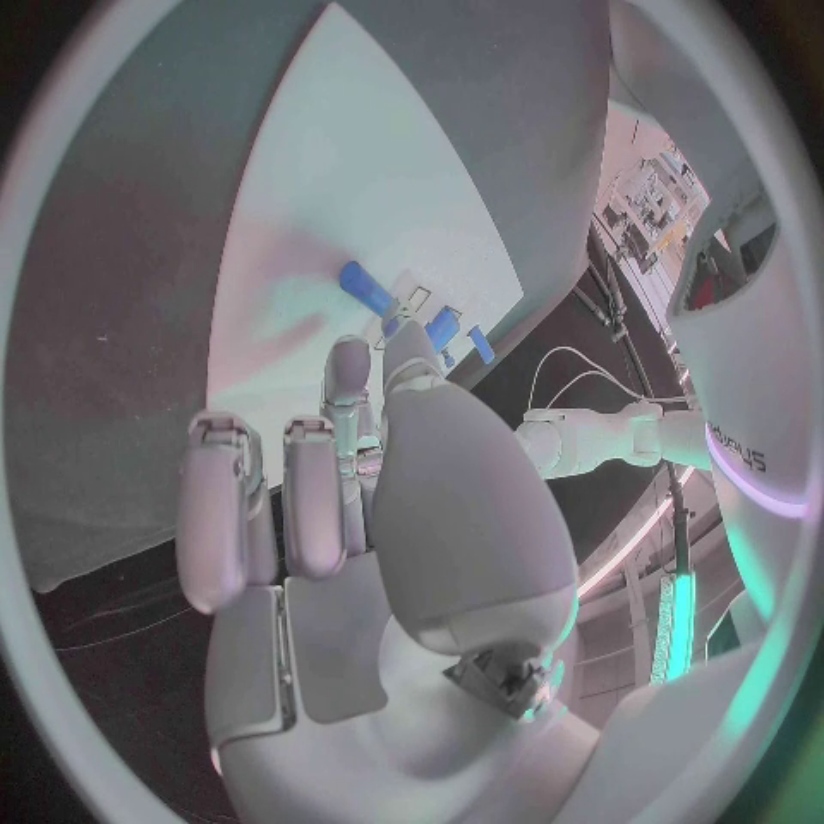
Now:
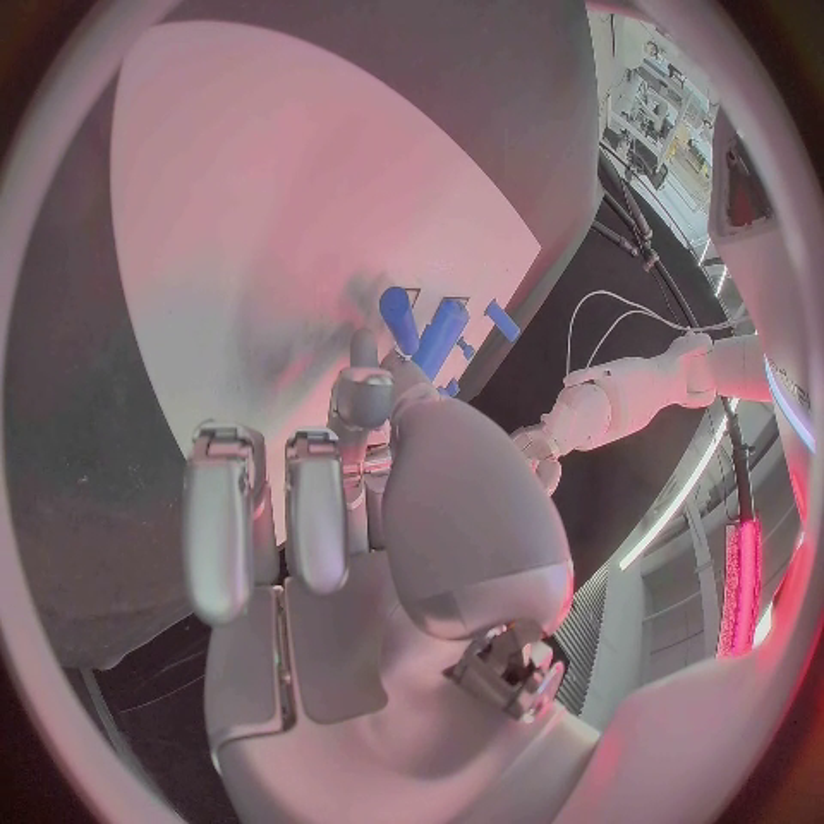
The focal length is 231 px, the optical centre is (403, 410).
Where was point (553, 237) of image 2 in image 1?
[536, 289]
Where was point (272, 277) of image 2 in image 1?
[342, 239]
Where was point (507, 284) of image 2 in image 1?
[490, 315]
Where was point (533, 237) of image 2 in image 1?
[518, 282]
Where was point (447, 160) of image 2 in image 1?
[472, 206]
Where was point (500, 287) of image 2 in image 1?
[483, 316]
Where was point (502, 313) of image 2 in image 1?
[483, 339]
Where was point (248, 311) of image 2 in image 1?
[317, 255]
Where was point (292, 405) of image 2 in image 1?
[312, 350]
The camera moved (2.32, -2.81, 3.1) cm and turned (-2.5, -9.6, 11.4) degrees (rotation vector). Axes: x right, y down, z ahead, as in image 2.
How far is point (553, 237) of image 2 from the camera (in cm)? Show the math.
Same point in image 1: (536, 289)
Lens distortion: too large to triangulate
Depth by eye ≈ 27.9 cm
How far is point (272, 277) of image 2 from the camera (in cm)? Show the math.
Same point in image 1: (342, 239)
Lens distortion: too large to triangulate
Depth by eye ≈ 7.5 cm
